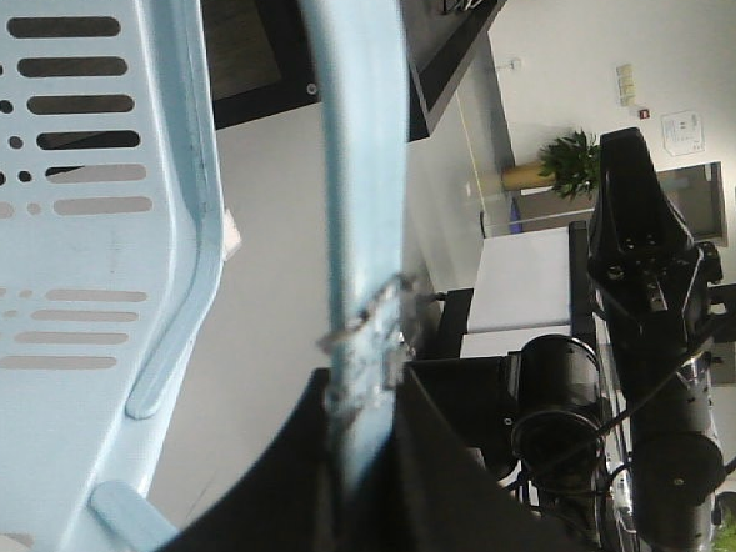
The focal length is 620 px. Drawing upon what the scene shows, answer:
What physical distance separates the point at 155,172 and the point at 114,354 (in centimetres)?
9.0

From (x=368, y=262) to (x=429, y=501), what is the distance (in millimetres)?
31

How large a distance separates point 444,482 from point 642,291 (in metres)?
0.29

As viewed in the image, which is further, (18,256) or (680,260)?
(680,260)

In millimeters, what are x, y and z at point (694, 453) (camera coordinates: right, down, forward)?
(184, 100, 356)

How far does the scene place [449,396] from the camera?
1.564ft

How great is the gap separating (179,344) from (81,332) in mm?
37

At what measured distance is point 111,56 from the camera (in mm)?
266

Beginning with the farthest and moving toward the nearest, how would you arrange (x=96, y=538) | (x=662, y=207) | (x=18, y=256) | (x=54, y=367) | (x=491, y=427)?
(x=491, y=427)
(x=662, y=207)
(x=18, y=256)
(x=54, y=367)
(x=96, y=538)

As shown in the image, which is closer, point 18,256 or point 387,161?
point 387,161

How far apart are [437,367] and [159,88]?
306mm

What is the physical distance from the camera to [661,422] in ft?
1.18

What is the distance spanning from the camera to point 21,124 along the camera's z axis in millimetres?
277

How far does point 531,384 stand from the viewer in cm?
44.5

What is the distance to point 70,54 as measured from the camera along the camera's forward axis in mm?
265

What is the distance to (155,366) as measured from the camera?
23.0cm

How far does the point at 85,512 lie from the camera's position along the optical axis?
0.18 meters

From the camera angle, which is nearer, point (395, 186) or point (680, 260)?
point (395, 186)

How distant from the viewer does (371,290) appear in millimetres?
84

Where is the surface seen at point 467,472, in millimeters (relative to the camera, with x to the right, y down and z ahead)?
(13, 26, 83)

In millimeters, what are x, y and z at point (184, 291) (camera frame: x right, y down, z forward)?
(-78, 7, 262)

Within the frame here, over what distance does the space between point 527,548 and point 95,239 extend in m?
0.24

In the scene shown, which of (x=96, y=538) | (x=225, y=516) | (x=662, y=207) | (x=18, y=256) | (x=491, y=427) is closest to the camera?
(x=225, y=516)
